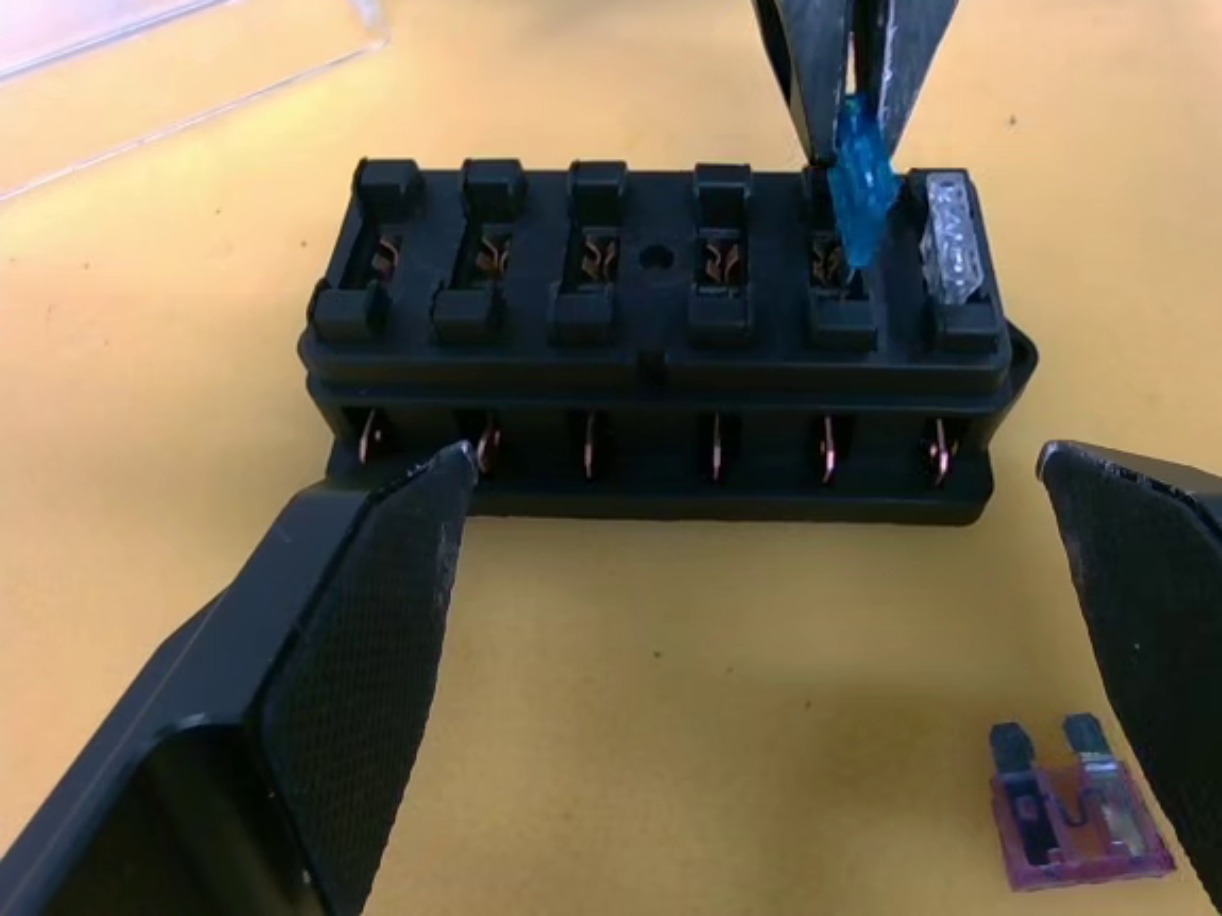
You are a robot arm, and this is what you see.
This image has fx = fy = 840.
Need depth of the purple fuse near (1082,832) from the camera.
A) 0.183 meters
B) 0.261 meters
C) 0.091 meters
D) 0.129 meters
C
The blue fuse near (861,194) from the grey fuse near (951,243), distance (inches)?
0.6 inches
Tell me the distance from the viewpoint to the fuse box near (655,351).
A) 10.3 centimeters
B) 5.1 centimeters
A
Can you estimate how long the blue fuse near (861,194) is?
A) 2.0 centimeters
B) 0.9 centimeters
A
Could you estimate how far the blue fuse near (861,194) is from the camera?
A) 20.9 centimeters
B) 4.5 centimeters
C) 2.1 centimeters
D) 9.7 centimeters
D
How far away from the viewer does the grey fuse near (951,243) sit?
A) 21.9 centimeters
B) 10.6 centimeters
B
